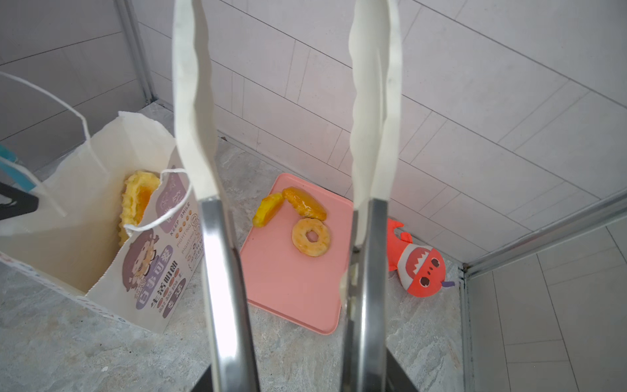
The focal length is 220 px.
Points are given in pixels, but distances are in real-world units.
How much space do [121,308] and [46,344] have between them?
0.860 feet

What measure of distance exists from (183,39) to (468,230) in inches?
31.09

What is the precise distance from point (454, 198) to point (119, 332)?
808 mm

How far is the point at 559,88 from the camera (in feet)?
1.38

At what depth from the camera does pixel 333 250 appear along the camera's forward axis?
0.60 metres

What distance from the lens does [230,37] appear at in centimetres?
56.1

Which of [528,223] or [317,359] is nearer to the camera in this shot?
[317,359]

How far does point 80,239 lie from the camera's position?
299 mm

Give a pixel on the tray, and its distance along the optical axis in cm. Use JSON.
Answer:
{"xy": [291, 292], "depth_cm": 50.8}

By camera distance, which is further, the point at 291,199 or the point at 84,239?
the point at 291,199

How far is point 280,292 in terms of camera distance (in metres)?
0.50

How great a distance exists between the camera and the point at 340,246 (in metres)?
0.62

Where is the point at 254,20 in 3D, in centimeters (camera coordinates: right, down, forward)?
(-13.4, -36.5, 51.9)

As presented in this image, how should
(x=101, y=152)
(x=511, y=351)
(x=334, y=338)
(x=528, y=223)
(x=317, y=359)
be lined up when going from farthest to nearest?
(x=528, y=223)
(x=511, y=351)
(x=334, y=338)
(x=317, y=359)
(x=101, y=152)

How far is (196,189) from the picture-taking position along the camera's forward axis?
6.4 centimetres

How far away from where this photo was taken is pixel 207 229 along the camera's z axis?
0.06 metres

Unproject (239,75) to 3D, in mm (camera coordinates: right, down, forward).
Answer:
(-202, -301, 616)

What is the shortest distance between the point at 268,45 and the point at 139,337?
0.63 meters
